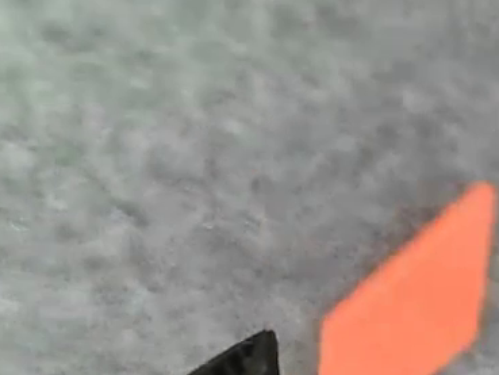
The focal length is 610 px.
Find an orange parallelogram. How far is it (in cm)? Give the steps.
Position in the image: (411, 316)
Opposite edges: (367, 277), (444, 365)
Apparent size = √((444 − 367)² + (365 − 277)²) = 117 px
True size ≈ 2.7 cm
Distance = focal length × true size / apparent size = 610 × 2.7 / 117 = 14.1 cm
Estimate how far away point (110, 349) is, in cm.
14.4
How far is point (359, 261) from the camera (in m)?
0.142
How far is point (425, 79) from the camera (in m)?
0.129
